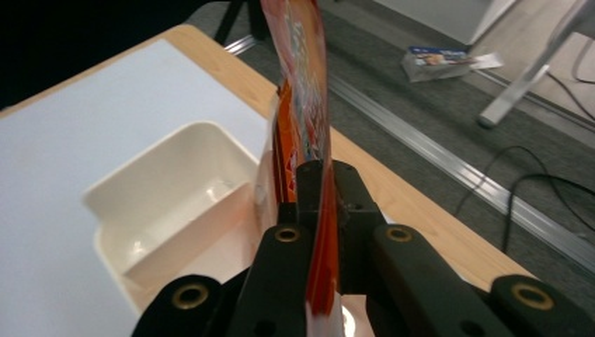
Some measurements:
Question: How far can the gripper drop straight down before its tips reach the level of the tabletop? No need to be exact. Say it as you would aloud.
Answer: eight inches

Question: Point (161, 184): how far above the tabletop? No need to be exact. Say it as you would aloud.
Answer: two inches

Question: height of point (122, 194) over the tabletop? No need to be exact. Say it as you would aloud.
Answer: three inches

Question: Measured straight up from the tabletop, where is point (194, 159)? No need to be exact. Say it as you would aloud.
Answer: two inches

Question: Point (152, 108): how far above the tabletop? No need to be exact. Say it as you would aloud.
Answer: zero inches

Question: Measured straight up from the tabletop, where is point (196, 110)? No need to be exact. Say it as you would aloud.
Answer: zero inches

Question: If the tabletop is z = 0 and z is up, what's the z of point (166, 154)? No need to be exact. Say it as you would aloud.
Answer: three inches

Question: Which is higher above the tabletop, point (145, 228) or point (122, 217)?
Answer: point (122, 217)

